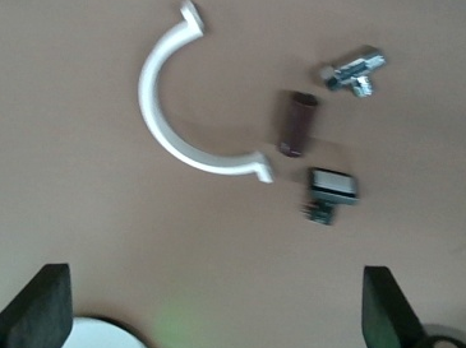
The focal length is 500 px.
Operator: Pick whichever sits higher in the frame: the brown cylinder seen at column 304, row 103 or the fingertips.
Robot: The brown cylinder seen at column 304, row 103.
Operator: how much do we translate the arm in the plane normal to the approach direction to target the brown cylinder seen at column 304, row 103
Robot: 2.5 inches to the right / 1.4 inches up.
